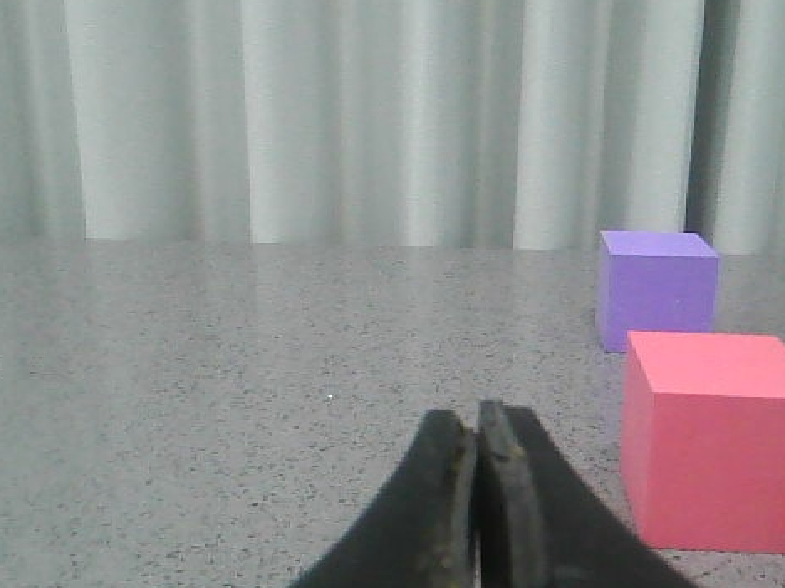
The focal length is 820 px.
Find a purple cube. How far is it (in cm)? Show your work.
Position in the image: (658, 275)
Edge pixels: (599, 291), (715, 291)
Apparent size = 715 − 599 = 116 px
True size ≈ 6.5 cm
Depth = focal length × true size / apparent size = 820 × 6.5 / 116 = 45.9 cm
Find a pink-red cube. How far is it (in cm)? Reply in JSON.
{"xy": [725, 412], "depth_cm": 27.9}
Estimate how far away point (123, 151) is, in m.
0.71
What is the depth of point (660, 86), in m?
0.68
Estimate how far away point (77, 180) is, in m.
0.73
